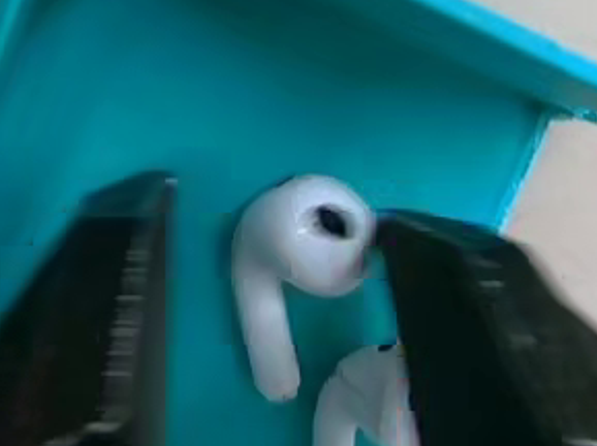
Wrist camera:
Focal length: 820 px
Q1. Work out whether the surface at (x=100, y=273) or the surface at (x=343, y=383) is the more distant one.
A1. My answer is the surface at (x=343, y=383).

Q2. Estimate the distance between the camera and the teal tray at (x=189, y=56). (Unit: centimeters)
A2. It's roughly 10.7 centimeters from the lens.

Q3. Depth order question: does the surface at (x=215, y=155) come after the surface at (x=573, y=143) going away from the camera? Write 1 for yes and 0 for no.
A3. 0

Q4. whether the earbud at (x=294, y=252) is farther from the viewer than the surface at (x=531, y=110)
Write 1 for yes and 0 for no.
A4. 0

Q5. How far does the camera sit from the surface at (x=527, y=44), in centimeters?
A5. 8.3 centimeters or so.

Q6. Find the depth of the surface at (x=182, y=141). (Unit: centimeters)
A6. Somewhere near 11.0 centimeters.

